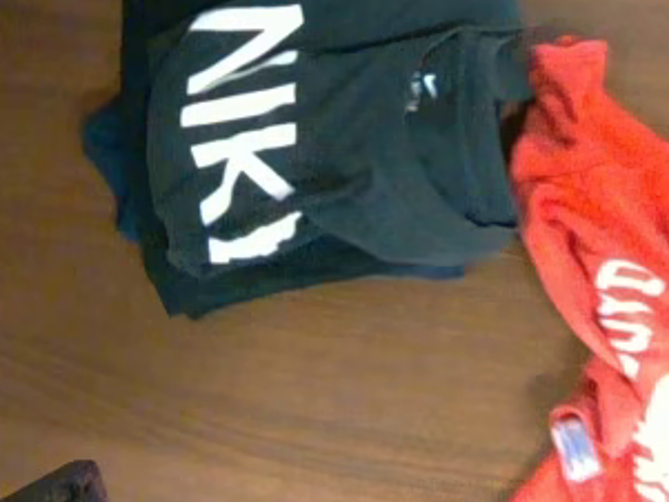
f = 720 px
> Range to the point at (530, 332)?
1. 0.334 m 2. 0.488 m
2
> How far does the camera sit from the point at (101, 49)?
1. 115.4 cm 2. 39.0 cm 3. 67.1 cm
3
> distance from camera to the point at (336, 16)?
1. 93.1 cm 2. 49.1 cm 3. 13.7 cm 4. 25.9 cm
2
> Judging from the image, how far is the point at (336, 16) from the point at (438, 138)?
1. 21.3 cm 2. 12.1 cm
2
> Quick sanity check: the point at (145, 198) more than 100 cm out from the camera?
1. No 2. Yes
1
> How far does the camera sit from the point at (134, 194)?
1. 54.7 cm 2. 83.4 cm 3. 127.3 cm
1
